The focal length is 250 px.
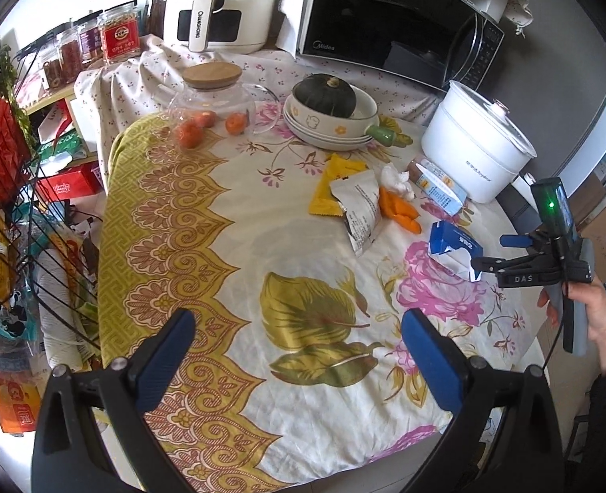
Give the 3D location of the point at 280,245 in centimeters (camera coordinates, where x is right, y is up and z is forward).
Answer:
(-2.6, 0.1, 28.2)

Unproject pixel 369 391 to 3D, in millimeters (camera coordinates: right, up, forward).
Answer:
(69, -149, 215)

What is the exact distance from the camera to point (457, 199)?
351mm

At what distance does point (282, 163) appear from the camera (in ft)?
1.160

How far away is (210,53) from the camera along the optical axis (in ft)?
1.101

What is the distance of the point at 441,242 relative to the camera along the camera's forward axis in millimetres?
311

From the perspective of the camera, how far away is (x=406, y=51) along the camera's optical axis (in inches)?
13.38

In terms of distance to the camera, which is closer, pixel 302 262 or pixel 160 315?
pixel 160 315

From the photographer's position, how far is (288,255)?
278mm

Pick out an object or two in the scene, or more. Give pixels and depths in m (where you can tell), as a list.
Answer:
- glass jar (212, 98)
- yellow packet (332, 184): 0.312 m

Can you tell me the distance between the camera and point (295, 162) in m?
0.359

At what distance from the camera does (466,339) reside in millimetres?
259

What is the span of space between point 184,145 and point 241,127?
0.313ft

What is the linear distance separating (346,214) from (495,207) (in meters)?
0.422

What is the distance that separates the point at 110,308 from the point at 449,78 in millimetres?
720

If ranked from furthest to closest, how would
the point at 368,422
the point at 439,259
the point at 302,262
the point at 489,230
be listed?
the point at 489,230
the point at 439,259
the point at 302,262
the point at 368,422

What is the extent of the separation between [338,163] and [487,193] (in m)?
0.314

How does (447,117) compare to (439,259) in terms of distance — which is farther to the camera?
(447,117)
